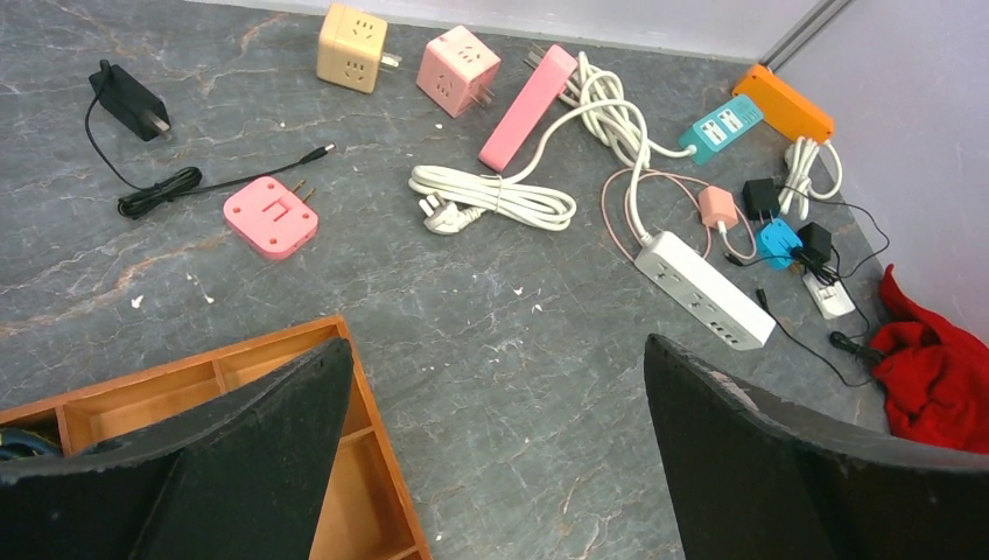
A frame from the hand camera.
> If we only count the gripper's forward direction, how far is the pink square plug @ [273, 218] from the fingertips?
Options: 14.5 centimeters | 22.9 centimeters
22.9 centimeters
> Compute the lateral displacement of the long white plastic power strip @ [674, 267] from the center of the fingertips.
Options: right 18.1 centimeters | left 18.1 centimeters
right 18.1 centimeters
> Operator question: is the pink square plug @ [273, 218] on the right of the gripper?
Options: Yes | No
No
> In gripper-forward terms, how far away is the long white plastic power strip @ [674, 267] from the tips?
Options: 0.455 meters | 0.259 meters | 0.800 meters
0.259 meters
